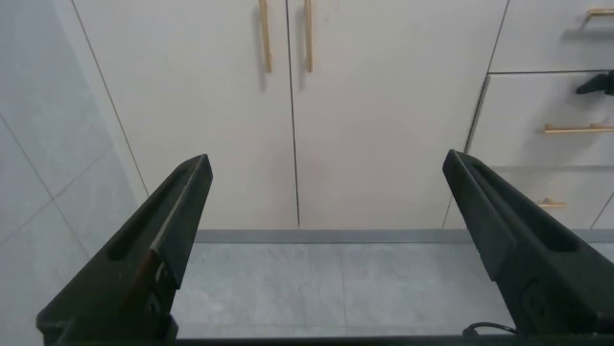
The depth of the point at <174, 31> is 0.610 m.
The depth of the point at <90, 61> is 0.639 m.
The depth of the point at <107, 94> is 0.679 m.
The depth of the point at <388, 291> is 0.879 m.
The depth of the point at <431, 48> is 0.627 m.
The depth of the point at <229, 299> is 0.872 m.
